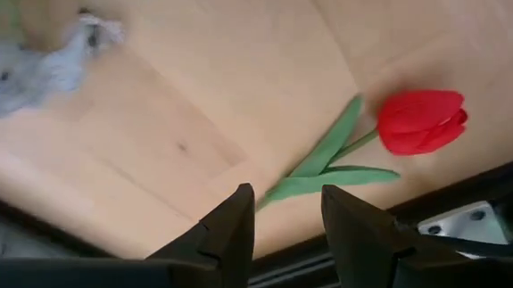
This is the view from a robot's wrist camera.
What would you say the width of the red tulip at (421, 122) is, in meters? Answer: ~0.050m.
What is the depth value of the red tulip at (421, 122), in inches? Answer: ~6.5in.
